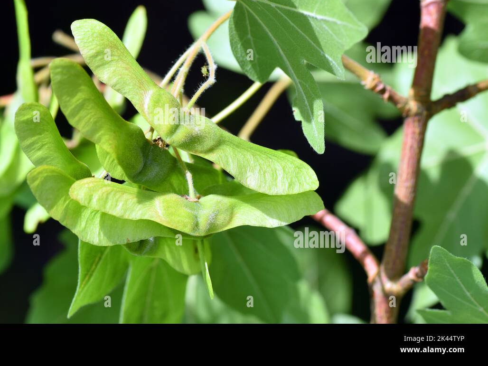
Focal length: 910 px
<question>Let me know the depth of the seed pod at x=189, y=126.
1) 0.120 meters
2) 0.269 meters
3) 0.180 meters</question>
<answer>3)</answer>
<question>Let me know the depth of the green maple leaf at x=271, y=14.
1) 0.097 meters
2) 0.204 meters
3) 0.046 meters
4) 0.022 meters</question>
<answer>2)</answer>
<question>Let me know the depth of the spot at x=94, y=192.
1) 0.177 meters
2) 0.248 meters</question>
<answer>1)</answer>
